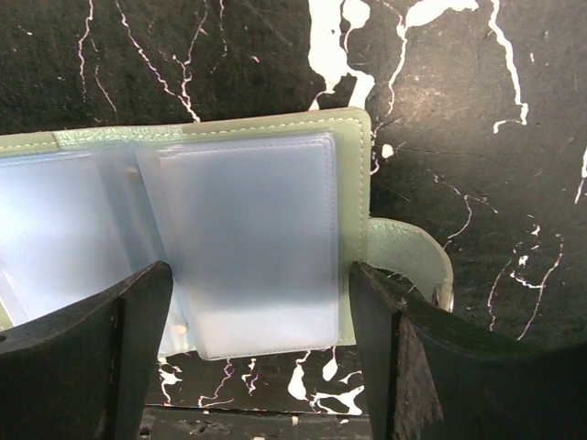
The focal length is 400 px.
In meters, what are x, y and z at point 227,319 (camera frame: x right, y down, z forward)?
(-0.027, 0.041, 0.161)

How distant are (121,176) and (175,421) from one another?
0.491ft

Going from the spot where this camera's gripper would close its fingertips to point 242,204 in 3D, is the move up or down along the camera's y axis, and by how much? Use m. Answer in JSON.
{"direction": "up", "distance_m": 0.024}

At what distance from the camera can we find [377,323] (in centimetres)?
10.9

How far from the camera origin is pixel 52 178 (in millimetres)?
132

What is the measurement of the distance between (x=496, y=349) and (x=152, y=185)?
110 mm

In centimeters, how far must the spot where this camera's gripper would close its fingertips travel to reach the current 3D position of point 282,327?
3.1

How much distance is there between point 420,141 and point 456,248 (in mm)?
47

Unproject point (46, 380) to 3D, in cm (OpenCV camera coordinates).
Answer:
(-4.3, 2.8, 6.6)

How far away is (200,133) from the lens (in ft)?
0.41

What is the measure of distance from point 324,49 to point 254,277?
3.22 inches

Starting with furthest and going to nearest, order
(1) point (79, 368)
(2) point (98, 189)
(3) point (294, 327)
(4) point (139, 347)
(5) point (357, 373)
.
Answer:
1. (5) point (357, 373)
2. (3) point (294, 327)
3. (2) point (98, 189)
4. (4) point (139, 347)
5. (1) point (79, 368)

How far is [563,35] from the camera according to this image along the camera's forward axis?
11.6 cm

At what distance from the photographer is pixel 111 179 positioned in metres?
0.13

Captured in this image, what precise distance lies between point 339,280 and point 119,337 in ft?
0.27

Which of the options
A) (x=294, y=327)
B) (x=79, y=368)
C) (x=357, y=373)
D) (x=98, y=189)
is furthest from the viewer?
(x=357, y=373)

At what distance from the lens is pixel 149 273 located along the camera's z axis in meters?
0.13

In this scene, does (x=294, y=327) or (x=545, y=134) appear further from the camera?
(x=294, y=327)

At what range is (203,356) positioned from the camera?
176 millimetres

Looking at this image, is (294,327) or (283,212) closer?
(283,212)

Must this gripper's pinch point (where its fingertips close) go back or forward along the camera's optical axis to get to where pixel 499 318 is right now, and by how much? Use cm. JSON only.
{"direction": "forward", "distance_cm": 2.4}

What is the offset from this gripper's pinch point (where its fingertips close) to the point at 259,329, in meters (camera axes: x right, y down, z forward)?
(-0.001, 0.026, 0.016)

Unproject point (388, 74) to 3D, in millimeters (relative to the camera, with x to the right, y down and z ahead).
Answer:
(28, -44, 121)

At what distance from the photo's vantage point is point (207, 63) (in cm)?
11.8

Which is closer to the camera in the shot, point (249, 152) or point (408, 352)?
point (408, 352)

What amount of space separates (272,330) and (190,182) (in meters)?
0.07

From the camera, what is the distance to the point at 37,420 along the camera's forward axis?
6.4 cm
